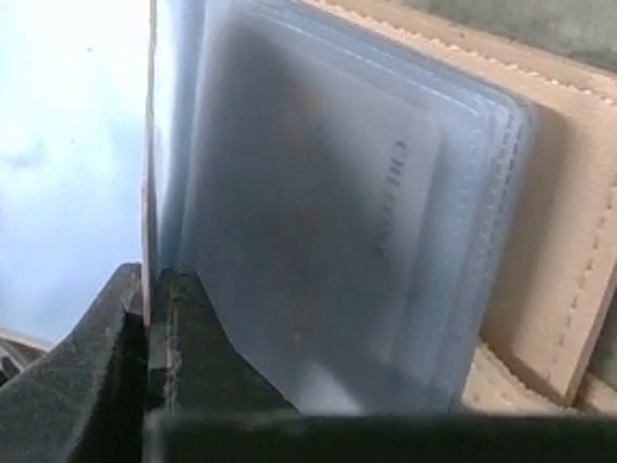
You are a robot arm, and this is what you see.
[request] At what distance from the camera does the spot at pixel (193, 309) appear? (Unit: cm) Digits only.
[reply] 12.1
[request] Camera distance of the spot at pixel (305, 204)? (Unit: cm) Digits only.
[reply] 14.7
[request] What is the depth value of the spot at pixel (35, 264)? (Unit: cm) Digits only.
[reply] 20.2
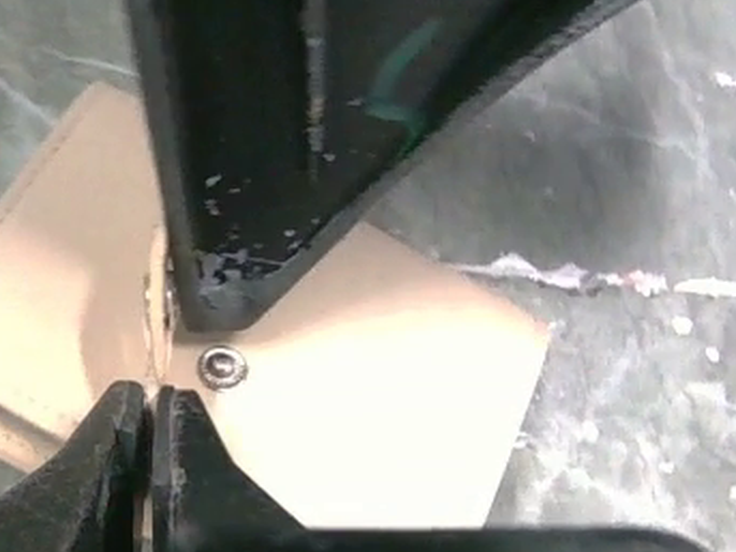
[request] At what distance from the camera does the spot at pixel (125, 512) appear? (Unit: cm) Digits only.
[reply] 10.6
[request] Camera distance of the spot at pixel (657, 147)? (Unit: cm) Digits only.
[reply] 22.4
[request] What is the depth value of the spot at pixel (623, 499)? (Unit: cm) Digits only.
[reply] 20.4
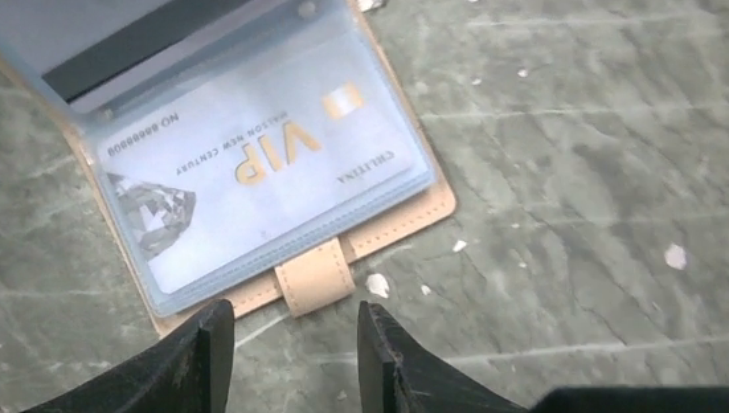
[request] At what distance from the camera does the spot at pixel (143, 180) appear? (Unit: cm) Digits only.
[reply] 18.0
[request] Camera distance of the spot at pixel (687, 115)? (Unit: cm) Digits only.
[reply] 19.2
[request] What is the depth value of the spot at pixel (300, 24)? (Unit: cm) Digits only.
[reply] 18.6
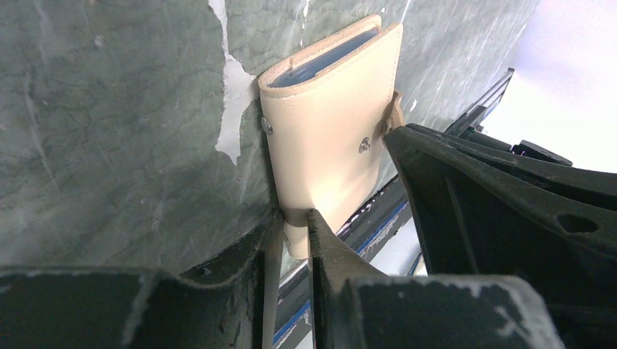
[request] At what distance from the camera does the spot at pixel (303, 224) appear? (Unit: cm) Digits only.
[reply] 15.0
[request] Camera distance of the spot at pixel (514, 106)? (Unit: cm) Digits only.
[reply] 63.7
[request] What is the depth value of the spot at pixel (492, 237)? (Unit: cm) Digits only.
[reply] 11.9
